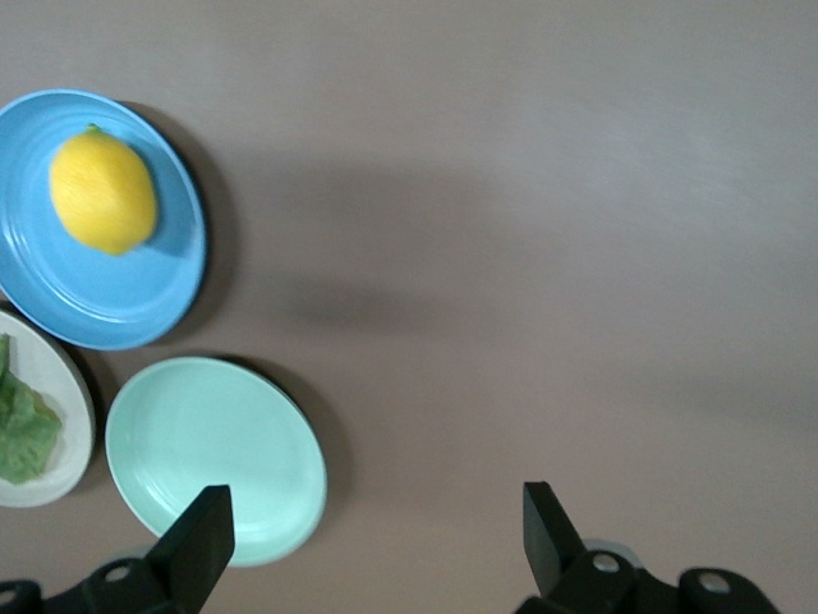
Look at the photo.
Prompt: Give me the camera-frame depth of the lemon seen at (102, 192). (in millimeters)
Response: 334 millimeters

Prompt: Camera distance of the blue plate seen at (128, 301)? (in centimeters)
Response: 39.8 centimeters

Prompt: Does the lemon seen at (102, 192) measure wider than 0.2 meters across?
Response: No

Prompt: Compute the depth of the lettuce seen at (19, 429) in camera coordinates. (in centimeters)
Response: 43.8 centimeters

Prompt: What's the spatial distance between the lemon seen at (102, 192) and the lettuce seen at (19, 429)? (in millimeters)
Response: 256 millimeters

